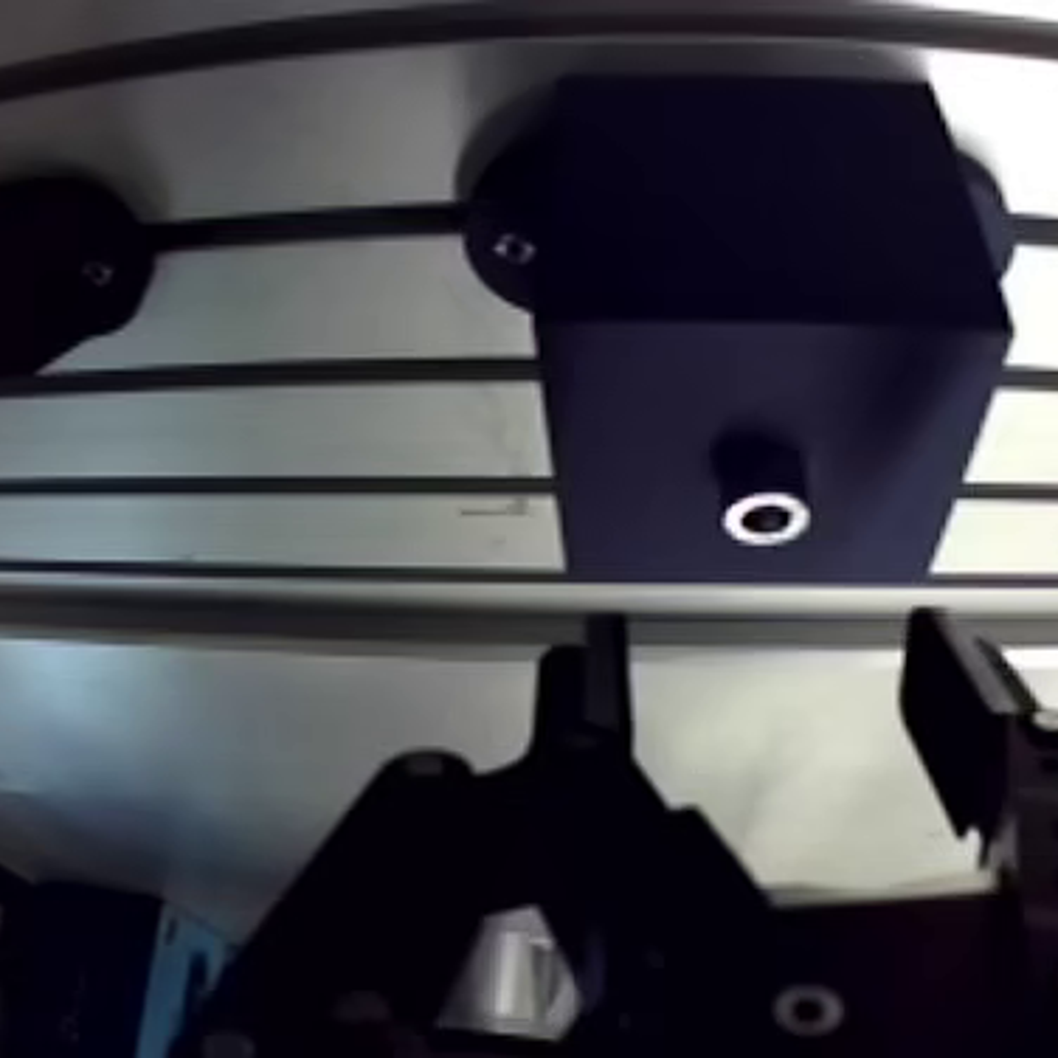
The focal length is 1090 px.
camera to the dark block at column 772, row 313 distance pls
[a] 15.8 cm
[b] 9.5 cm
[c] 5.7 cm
[a] 15.8 cm
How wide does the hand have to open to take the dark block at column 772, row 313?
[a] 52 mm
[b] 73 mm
[b] 73 mm
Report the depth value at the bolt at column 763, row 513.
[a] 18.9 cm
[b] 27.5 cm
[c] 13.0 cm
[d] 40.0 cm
[a] 18.9 cm
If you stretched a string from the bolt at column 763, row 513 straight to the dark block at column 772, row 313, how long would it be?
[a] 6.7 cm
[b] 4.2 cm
[b] 4.2 cm
